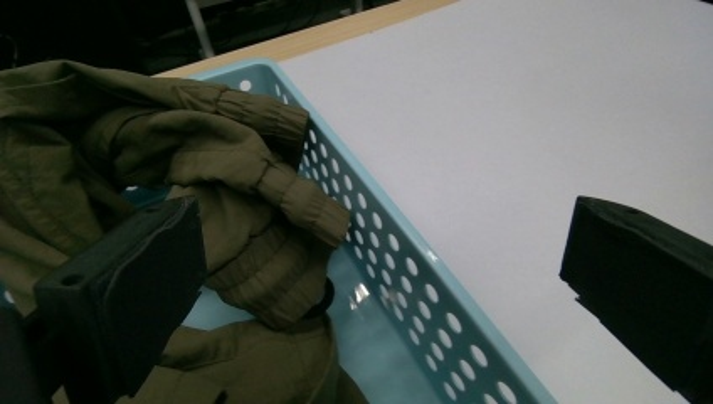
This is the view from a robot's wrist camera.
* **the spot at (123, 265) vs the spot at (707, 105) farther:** The spot at (707, 105).
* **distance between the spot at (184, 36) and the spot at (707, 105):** 203.4 centimetres.
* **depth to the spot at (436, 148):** 31.3 centimetres.
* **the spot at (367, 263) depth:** 21.7 centimetres.
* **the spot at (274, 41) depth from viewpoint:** 49.6 centimetres.
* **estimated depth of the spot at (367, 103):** 35.7 centimetres.
